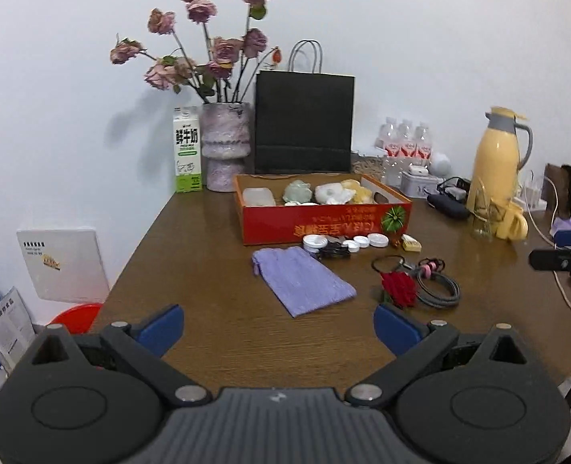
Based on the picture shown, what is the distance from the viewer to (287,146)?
0.748 m

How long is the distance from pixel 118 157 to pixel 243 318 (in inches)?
29.14

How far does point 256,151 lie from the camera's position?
745 millimetres

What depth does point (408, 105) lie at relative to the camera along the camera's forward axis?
2.716 ft

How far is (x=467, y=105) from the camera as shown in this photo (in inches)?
32.90

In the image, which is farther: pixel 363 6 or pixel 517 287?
pixel 363 6

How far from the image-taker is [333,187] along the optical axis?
68.3cm

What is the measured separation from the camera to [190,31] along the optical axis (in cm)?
67.8

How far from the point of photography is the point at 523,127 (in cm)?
56.4

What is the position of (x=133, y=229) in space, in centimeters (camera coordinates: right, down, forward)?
(-50.7, -0.9, 90.7)

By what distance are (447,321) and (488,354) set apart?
320mm

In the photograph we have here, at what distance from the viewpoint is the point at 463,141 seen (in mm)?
890

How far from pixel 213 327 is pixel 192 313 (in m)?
0.036

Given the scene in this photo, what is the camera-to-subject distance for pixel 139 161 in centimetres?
81.9

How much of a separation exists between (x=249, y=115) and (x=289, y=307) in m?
0.557

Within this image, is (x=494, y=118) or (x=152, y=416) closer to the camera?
(x=152, y=416)

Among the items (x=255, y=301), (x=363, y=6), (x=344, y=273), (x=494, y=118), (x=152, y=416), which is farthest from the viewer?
(x=363, y=6)

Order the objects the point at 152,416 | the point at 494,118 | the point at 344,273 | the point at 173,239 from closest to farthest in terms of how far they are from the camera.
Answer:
the point at 152,416 → the point at 344,273 → the point at 173,239 → the point at 494,118

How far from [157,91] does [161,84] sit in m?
0.238

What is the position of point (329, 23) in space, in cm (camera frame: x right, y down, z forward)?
(12.9, -60.3, 70.5)

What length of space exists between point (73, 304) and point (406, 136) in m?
1.405

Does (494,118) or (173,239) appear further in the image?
(494,118)

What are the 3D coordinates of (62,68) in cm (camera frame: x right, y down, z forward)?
(-71.4, -52.9, 65.0)
